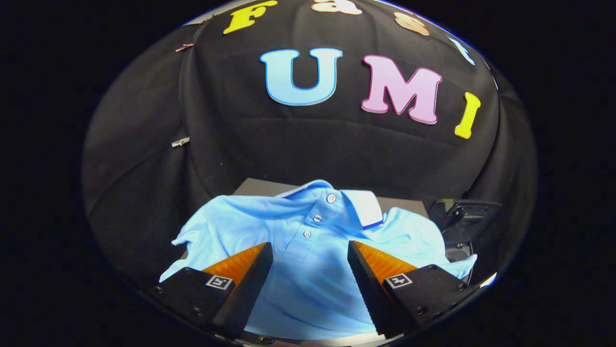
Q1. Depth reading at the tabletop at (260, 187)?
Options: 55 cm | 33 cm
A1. 33 cm

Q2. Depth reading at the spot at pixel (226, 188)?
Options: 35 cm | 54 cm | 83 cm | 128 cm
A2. 83 cm

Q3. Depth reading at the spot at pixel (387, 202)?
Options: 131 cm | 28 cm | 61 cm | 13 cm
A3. 28 cm

